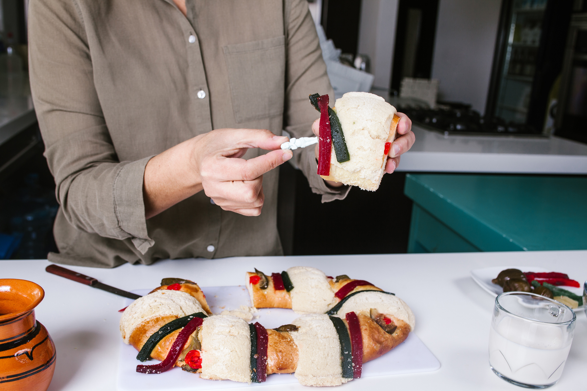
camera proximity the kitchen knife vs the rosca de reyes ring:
the rosca de reyes ring
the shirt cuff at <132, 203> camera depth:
0.895 m
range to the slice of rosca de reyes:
0.811 m
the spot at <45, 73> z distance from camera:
0.945 m
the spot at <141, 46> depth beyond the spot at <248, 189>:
0.222 m
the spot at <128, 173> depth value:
0.895 m
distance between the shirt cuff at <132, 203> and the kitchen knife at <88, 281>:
0.127 m
